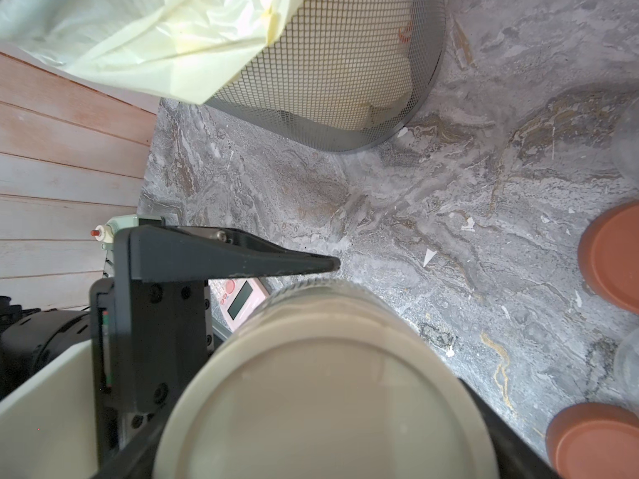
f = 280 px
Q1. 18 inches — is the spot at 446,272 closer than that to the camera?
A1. Yep.

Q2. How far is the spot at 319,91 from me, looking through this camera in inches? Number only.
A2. 9

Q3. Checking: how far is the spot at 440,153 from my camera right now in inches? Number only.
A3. 11

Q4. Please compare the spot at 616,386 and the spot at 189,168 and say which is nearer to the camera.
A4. spot at 616,386

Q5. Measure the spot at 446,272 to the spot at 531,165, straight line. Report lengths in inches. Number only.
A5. 5

